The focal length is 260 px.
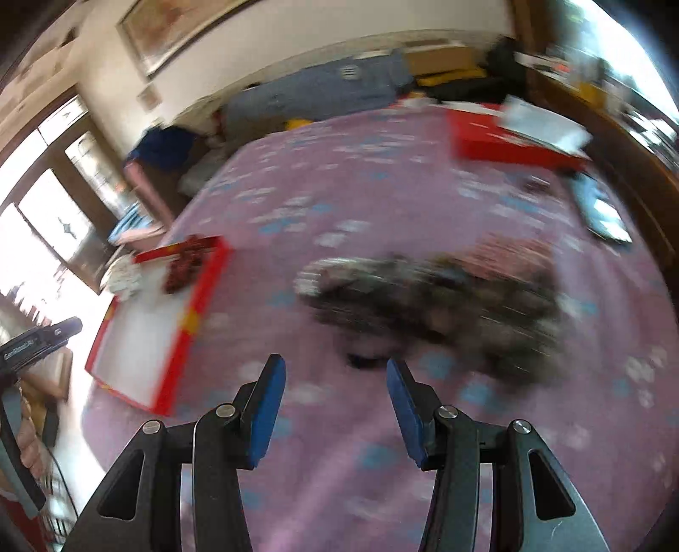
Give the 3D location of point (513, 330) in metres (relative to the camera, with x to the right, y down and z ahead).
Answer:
(0.120, 0.026, 0.145)

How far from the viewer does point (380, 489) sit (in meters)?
0.151

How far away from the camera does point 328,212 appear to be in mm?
352

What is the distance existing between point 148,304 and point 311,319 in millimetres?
302

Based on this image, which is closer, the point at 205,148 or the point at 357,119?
the point at 357,119

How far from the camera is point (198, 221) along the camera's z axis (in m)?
0.476

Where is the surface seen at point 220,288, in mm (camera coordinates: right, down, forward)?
(-156, -5, 330)

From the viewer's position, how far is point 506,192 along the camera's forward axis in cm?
27.8

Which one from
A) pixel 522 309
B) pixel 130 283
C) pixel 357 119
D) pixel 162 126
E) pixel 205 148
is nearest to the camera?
pixel 522 309

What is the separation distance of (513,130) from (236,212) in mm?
516

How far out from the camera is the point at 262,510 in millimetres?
159

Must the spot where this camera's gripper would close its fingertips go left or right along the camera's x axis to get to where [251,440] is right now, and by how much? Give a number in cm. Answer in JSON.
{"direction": "left", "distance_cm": 2.6}

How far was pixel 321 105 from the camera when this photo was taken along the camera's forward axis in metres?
1.321

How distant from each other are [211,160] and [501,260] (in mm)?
1990

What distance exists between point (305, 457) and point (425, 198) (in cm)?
32.2

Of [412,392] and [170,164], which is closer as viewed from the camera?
[412,392]

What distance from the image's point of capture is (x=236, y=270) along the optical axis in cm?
34.2

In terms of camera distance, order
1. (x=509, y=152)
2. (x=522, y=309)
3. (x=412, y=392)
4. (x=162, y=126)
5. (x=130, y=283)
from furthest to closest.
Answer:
(x=162, y=126)
(x=130, y=283)
(x=509, y=152)
(x=522, y=309)
(x=412, y=392)

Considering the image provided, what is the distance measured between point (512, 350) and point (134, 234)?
112.97 inches

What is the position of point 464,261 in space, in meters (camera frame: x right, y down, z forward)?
(0.126, -0.031, 0.233)

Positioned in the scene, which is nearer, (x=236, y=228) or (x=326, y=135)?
(x=236, y=228)

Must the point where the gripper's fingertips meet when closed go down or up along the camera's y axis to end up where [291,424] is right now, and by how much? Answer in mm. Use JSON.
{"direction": "down", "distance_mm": 77}

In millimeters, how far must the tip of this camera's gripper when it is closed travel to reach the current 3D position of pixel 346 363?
96

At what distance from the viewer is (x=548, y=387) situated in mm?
149

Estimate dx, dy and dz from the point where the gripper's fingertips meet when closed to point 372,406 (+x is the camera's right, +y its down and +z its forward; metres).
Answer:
(0.028, 0.054, 0.064)

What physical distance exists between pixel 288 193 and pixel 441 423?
0.423 m

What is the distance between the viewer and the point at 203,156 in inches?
64.81
